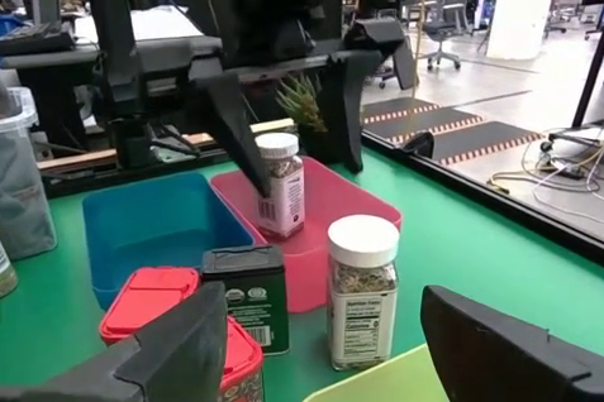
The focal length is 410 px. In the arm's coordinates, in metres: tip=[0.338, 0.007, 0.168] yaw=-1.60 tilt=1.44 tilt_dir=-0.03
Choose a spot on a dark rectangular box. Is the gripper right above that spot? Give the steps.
Dark rectangular box: pixel (246, 297)
Going straight down, the gripper lands: below the picture
Offset right in the picture ≈ -0.047 m
Offset up in the picture ≈ 0.142 m
Picture right, in the arm's axes = (cos(yaw), sin(yaw)) = (cos(-1.60), sin(-1.60)) = (-0.029, -1.000)
Picture up, in the arm's axes = (-sin(yaw), cos(yaw)) = (1.000, -0.029)
Move = offset right * picture right + offset up * picture up = -0.047 * (-0.029, -1.000) + 0.142 * (1.000, -0.029) = (0.143, 0.043) m
Target = tip + move = (0.338, 0.007) + (0.143, 0.043) = (0.481, 0.050) m
Distance to move = sqrt(0.143^2 + 0.043^2) = 0.149 m
Lined up (within 0.02 m)? 0.149 >= 0.02, so no
